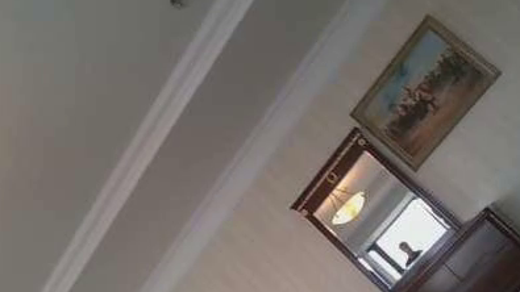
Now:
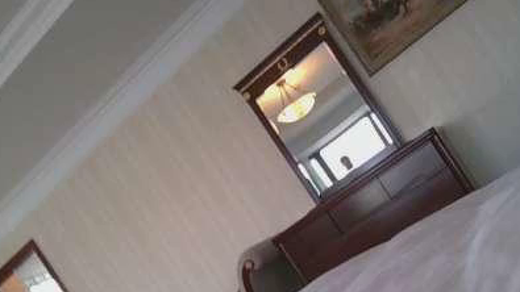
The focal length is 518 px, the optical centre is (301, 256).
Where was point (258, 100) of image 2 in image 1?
[315, 213]
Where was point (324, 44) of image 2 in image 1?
[366, 152]
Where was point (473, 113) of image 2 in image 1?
out of view
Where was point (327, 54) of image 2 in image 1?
[370, 160]
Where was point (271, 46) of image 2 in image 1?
[319, 165]
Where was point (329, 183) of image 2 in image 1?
[395, 273]
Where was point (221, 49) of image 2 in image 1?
[274, 176]
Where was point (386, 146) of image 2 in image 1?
[444, 231]
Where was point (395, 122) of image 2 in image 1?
[448, 208]
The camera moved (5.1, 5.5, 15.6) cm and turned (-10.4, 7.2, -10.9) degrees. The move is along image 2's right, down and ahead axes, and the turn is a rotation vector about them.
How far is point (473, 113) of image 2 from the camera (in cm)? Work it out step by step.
Same point in image 1: out of view, so can't triangulate
Depth by eye: about 309.9 cm
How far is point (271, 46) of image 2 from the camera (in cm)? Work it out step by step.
Same point in image 1: (319, 165)
Lens distortion: small
With the camera's turn undone = (319, 165) rotated by (10.4, -7.2, 10.9) degrees = (280, 63)
Parallax in y = 63 - 46 = 17 px
Pixels from centre = 63 - 256 = -193 px
Depth = (focal length * move down - pixels from centre * move ahead) / parallax = (518 * 5.5 - (-193) * 15.6) / 17 = (2849 - (-3010.8)) / 17 = 5859.8 / 17 = 344.7 cm
